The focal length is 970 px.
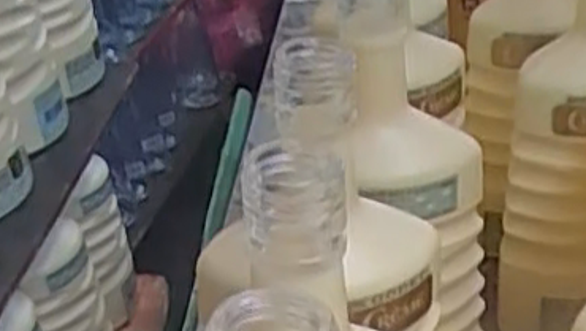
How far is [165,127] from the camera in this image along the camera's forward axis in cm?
131.5

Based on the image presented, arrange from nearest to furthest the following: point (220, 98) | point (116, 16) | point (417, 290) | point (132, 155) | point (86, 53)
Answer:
1. point (417, 290)
2. point (86, 53)
3. point (116, 16)
4. point (132, 155)
5. point (220, 98)

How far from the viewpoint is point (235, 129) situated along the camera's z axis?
0.772 m

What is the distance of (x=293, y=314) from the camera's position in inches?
9.16

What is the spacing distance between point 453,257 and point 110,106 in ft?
1.434

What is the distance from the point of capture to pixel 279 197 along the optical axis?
292mm

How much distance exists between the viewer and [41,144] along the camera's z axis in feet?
2.495

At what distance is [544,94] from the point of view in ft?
1.749

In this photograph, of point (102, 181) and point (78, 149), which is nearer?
point (78, 149)

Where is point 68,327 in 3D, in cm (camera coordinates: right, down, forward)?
(-19.5, 14.1, 83.9)

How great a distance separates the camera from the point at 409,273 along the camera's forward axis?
1.276 ft

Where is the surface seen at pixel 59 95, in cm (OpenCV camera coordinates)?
(-19.6, -5.8, 80.3)

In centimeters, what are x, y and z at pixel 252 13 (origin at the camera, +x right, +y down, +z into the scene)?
(-6.0, -22.4, 142.4)

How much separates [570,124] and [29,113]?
0.429 meters

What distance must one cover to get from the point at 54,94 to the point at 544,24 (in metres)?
0.409

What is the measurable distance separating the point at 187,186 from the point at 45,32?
654 millimetres

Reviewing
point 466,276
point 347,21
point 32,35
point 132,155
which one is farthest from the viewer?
point 132,155

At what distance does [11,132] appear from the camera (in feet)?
2.318

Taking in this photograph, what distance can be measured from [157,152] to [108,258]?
331 mm

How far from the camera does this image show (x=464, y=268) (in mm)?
496

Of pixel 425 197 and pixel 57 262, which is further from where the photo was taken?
pixel 57 262

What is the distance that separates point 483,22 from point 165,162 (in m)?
0.763

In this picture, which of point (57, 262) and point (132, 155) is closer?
point (57, 262)
